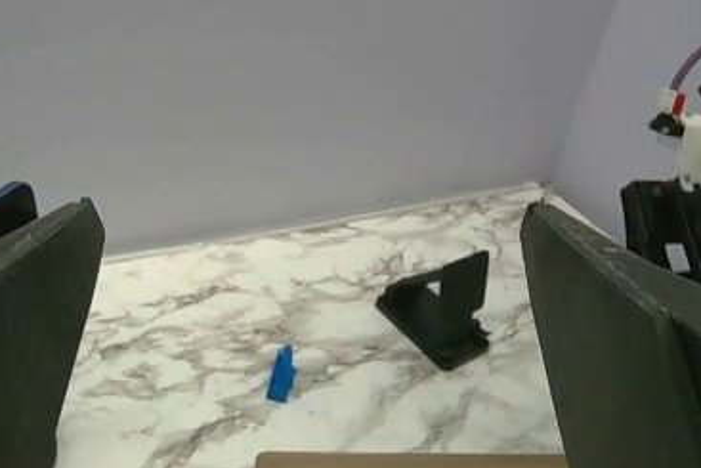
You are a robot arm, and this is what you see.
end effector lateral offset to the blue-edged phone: left 20 centimeters
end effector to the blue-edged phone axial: 17 centimeters
